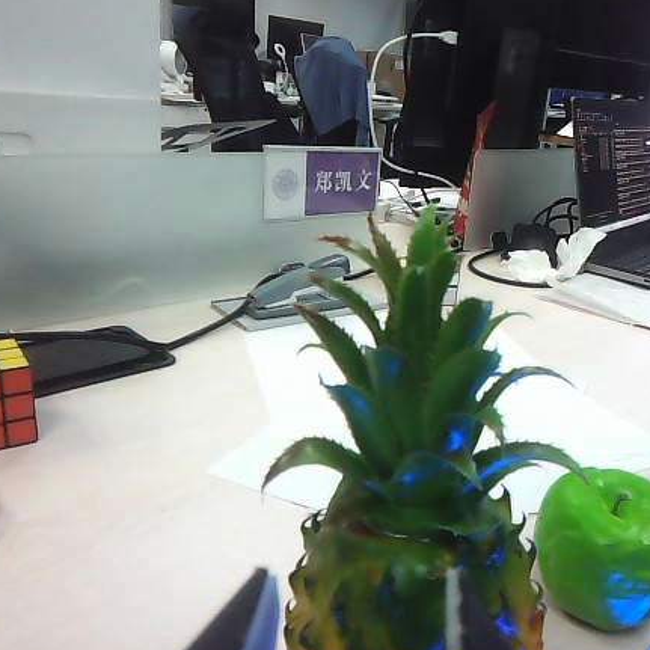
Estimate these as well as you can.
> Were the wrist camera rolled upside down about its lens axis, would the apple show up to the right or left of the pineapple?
left
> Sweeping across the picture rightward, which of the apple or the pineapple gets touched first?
the pineapple
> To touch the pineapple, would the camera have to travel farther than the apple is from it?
no
